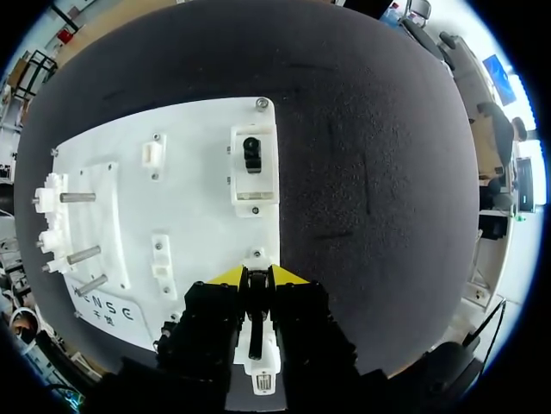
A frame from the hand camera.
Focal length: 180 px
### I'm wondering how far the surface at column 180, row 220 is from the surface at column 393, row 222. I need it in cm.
Straight-line distance, the surface at column 393, row 222 to the surface at column 180, row 220: 19.5 cm.

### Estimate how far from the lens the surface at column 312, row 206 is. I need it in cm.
Looking through the camera, the surface at column 312, row 206 is about 14.2 cm away.

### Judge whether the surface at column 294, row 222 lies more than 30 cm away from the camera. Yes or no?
no

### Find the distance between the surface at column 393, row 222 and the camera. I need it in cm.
Looking through the camera, the surface at column 393, row 222 is about 15.0 cm away.

